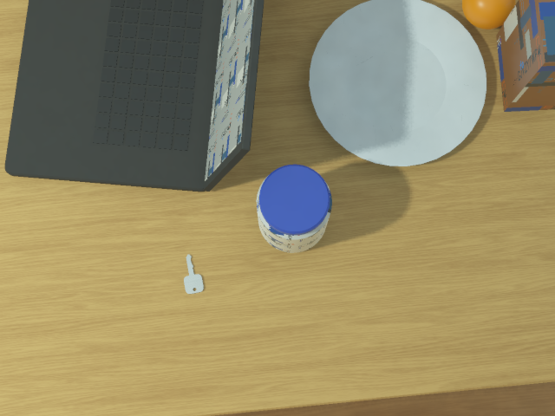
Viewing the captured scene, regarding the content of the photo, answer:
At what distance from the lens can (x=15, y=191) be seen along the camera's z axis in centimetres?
108.2

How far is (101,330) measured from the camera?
41.41 inches

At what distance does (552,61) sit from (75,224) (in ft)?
1.837

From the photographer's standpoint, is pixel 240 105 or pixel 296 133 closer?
pixel 240 105

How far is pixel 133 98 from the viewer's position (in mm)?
1090

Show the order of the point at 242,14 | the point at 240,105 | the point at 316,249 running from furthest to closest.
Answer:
the point at 316,249, the point at 242,14, the point at 240,105

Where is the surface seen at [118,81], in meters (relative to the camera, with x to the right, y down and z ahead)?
(-0.189, -0.151, 1.094)

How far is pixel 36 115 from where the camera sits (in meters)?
1.087

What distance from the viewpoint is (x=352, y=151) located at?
107.2 centimetres

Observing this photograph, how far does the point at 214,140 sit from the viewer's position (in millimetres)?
1030

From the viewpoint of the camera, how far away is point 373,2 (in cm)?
110.7

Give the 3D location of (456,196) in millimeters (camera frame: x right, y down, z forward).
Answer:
(210, -14, 1082)

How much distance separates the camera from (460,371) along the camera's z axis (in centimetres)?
104.3

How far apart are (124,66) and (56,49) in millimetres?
84

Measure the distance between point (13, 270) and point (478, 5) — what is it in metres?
0.621

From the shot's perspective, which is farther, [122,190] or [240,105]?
[122,190]

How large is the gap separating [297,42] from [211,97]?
0.419ft
